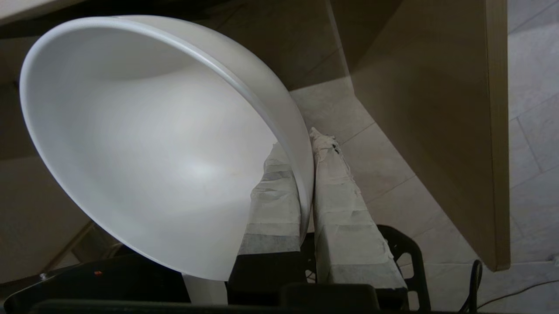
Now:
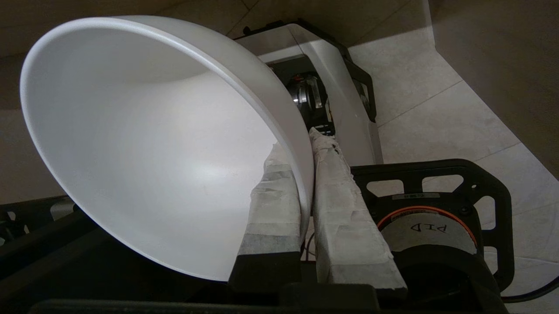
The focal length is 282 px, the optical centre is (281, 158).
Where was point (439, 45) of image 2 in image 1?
[357, 91]
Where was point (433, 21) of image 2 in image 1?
[350, 72]
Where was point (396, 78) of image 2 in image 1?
[325, 120]
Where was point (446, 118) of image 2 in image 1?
[369, 152]
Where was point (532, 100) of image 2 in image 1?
[428, 159]
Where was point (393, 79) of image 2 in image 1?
[322, 120]
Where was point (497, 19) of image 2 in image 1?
[397, 93]
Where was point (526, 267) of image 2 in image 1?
[445, 272]
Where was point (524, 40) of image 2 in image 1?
[417, 115]
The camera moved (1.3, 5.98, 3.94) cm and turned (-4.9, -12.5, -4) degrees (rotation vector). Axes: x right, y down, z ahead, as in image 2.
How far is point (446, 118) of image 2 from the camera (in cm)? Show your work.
In image 1: (369, 152)
Lens distortion: small
With the camera's turn undone = (369, 152) rotated by (4.9, 12.5, 4) degrees = (444, 135)
Disparity in y = 135 - 118 = 17 px
Pixels from centre = 135 - 158 = -23 px
Depth = (focal length · move down - pixels from centre · move ahead) / disparity = (282 · 5.98 - (-23) · 3.94) / 17 = (1686.36 - (-90.62)) / 17 = 1776.98 / 17 = 104.5 cm
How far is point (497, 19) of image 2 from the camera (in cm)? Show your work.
In image 1: (397, 93)
Lens distortion: small
With the camera's turn undone = (397, 93) rotated by (4.9, 12.5, 4) degrees = (488, 69)
Disparity in y = 69 - 19 = 50 px
Pixels from centre = 69 - 158 = -89 px
Depth = (focal length · move down - pixels from centre · move ahead) / disparity = (282 · 5.98 - (-89) · 3.94) / 50 = (1686.36 - (-350.66)) / 50 = 2037.02 / 50 = 40.7 cm
